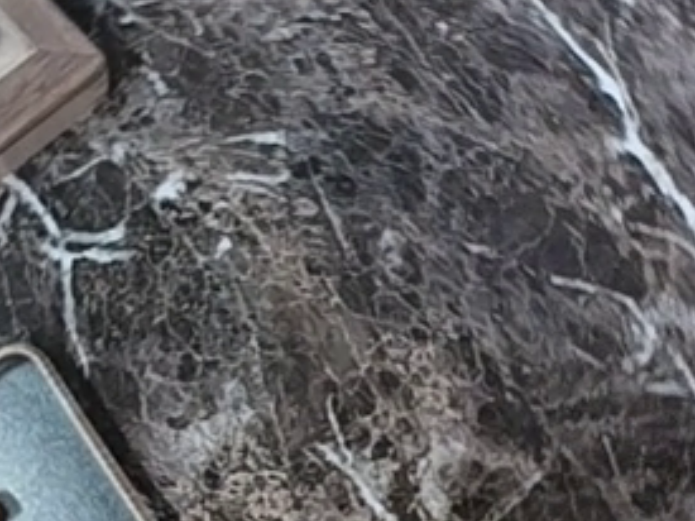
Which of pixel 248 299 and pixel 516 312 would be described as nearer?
pixel 248 299

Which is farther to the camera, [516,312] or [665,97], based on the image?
[665,97]

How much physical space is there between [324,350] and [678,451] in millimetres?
160

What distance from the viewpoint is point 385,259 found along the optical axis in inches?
13.40

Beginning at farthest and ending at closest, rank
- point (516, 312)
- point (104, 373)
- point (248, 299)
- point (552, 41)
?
point (552, 41) → point (516, 312) → point (248, 299) → point (104, 373)

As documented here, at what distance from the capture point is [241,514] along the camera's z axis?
302 millimetres

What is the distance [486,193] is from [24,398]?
0.20 meters

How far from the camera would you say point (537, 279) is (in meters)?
0.35

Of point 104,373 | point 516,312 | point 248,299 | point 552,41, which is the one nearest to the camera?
point 104,373

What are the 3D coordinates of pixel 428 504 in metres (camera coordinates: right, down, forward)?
(0.032, 0.091, 0.318)

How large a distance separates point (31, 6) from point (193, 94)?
0.07m

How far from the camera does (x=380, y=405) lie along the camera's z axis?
32.5 centimetres

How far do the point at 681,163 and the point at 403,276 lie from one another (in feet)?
0.50

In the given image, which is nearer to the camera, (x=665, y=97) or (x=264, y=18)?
(x=264, y=18)

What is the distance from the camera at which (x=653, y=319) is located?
36.2 centimetres

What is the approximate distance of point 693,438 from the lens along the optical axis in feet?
1.15

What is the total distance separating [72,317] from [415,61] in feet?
0.59

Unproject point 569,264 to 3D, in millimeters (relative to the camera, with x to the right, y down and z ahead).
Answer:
(94, 3, 359)

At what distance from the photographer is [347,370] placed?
325 millimetres

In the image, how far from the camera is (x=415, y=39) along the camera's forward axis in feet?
1.22

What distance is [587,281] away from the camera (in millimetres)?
359

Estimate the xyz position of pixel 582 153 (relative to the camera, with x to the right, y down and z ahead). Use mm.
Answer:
(105, -46, 375)
